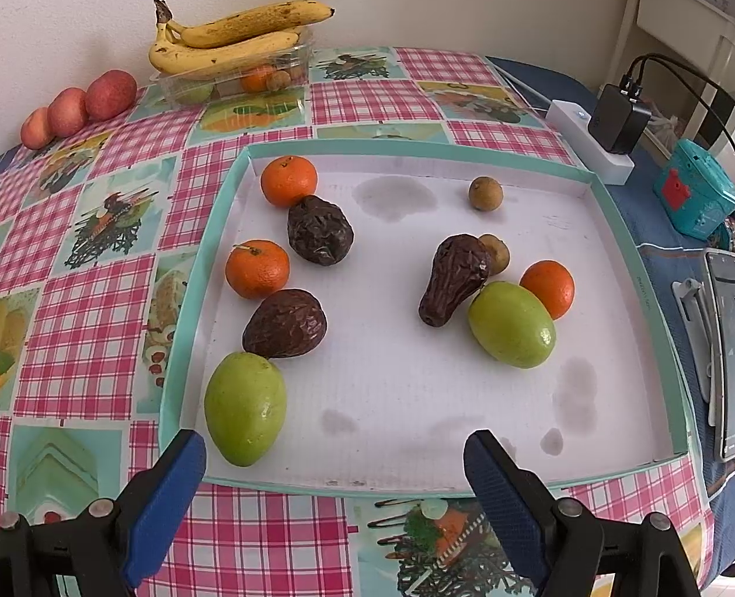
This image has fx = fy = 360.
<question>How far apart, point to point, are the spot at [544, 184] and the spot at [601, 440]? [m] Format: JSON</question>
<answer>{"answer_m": 0.206}</answer>
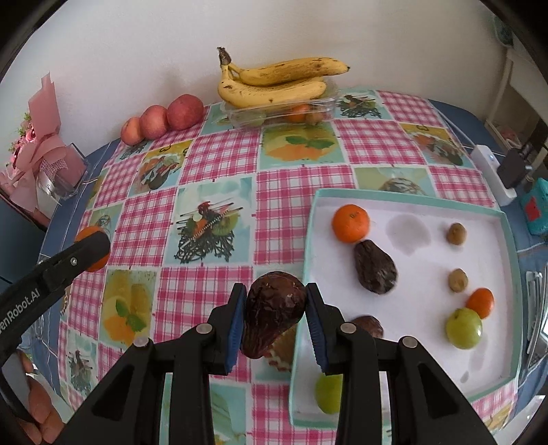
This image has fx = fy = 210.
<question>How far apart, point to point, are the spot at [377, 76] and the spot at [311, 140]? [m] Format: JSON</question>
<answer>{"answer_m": 0.267}</answer>
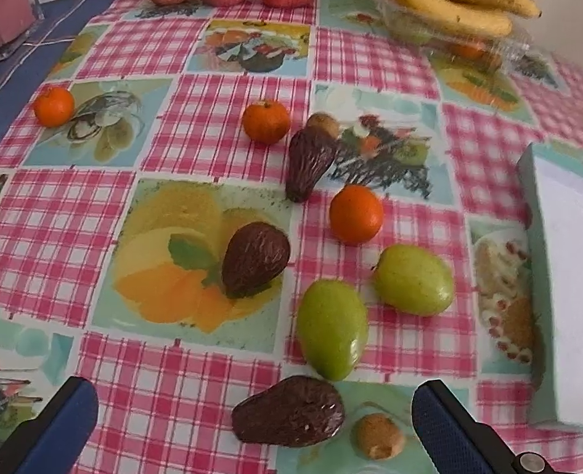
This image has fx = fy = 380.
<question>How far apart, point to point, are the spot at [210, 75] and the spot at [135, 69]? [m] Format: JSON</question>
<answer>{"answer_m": 0.083}</answer>
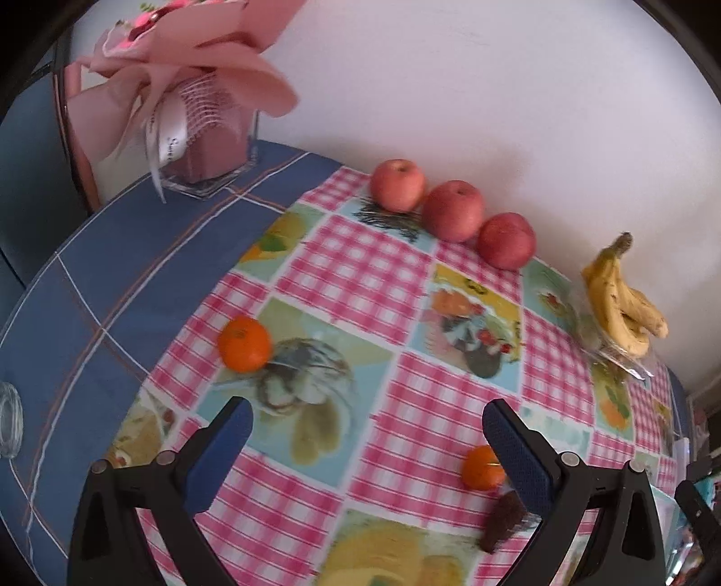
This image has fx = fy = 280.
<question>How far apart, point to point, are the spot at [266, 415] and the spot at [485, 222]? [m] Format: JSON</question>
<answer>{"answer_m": 0.317}</answer>
